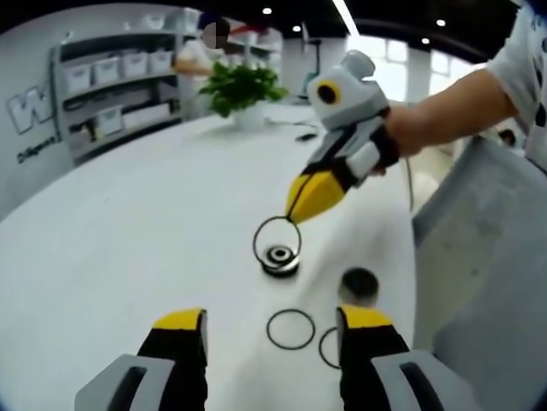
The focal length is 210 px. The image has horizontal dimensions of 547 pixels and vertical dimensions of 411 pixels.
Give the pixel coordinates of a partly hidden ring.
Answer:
(321,343)

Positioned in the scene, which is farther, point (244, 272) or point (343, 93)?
point (244, 272)

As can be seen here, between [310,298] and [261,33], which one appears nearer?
[310,298]

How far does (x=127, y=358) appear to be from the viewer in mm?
49

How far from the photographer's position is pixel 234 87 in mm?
725

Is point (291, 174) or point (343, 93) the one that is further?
point (291, 174)

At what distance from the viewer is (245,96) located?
0.747m

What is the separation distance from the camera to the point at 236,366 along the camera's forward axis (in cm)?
13.8

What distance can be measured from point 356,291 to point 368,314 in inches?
4.09

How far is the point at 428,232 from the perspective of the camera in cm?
28.7

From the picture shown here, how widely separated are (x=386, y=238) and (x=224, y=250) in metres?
0.227

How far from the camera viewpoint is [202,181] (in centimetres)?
43.6

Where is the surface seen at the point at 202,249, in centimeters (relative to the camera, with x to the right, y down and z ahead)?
(-9.2, 5.7, 26.2)

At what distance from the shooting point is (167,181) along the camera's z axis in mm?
446

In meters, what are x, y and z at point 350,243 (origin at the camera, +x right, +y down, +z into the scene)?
(0.103, 0.050, 0.269)

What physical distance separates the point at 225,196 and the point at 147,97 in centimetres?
276.6

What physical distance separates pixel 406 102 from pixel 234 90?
15.069 feet

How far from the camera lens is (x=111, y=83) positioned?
1.334 m
